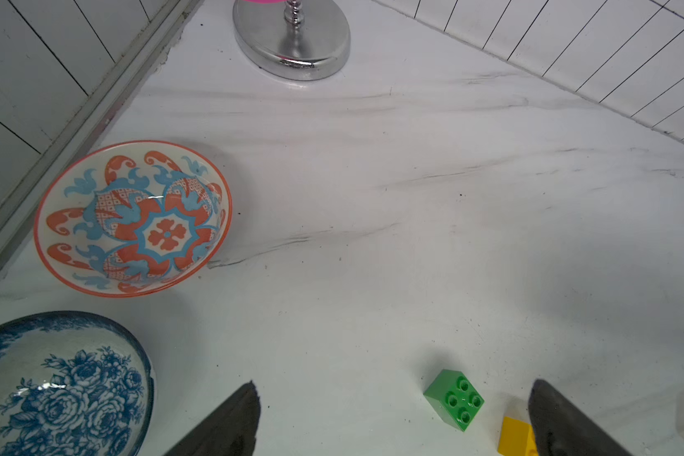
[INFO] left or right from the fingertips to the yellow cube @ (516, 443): Right.
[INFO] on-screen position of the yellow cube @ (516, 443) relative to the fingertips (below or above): Below.
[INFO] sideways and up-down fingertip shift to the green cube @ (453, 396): 60 millimeters to the right, 134 millimeters down.
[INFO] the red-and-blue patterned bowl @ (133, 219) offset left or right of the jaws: 219 millimeters to the left.
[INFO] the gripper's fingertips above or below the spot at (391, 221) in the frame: Below.
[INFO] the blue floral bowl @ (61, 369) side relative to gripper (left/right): Left.
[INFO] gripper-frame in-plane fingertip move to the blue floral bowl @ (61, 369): 230 millimeters to the left, 82 millimeters down.
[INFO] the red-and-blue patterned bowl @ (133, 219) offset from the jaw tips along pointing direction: 162 millimeters.
